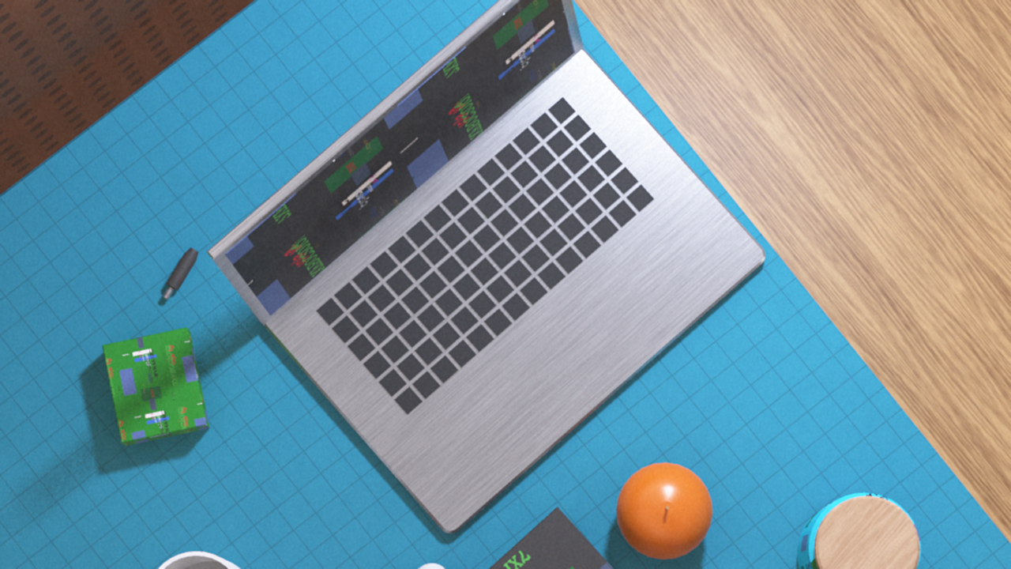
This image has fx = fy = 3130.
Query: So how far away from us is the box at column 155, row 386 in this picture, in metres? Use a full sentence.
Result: Seen from the camera, the box at column 155, row 386 lies at a depth of 2.47 m.
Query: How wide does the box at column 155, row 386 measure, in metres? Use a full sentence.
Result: Width-wise, the box at column 155, row 386 comes in at 0.07 m.
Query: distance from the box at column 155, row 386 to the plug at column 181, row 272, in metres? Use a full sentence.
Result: From the box at column 155, row 386 to the plug at column 181, row 272 it is 0.10 m.
